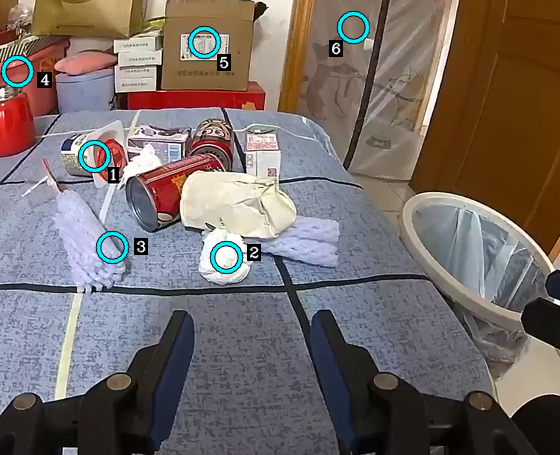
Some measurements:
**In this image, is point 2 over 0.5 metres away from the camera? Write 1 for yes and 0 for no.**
0

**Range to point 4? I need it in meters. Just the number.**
0.558

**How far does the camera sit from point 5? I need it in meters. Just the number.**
0.762

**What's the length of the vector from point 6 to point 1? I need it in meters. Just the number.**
1.280

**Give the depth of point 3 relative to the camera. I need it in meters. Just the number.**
0.215

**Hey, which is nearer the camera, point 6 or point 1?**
point 1

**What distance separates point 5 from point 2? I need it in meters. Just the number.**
0.755

